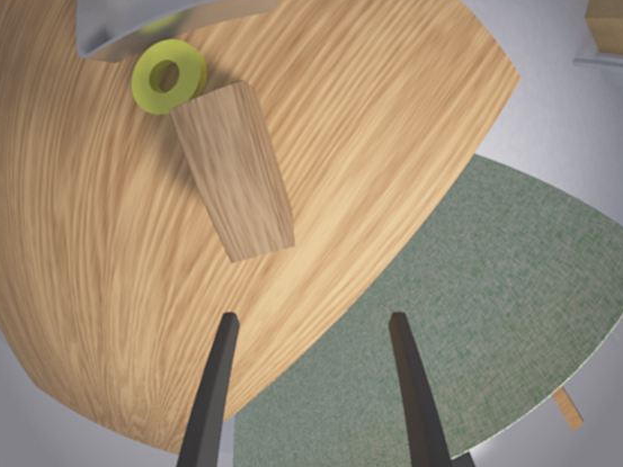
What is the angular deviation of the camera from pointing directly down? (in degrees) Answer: Roughly 28°.
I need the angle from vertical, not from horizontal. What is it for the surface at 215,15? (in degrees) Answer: Roughly 0°.
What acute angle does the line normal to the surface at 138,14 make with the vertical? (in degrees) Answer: Roughly 0°.
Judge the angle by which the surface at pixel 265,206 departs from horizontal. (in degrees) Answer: Roughly 0°.
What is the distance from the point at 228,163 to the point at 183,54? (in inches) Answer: Roughly 5 in.
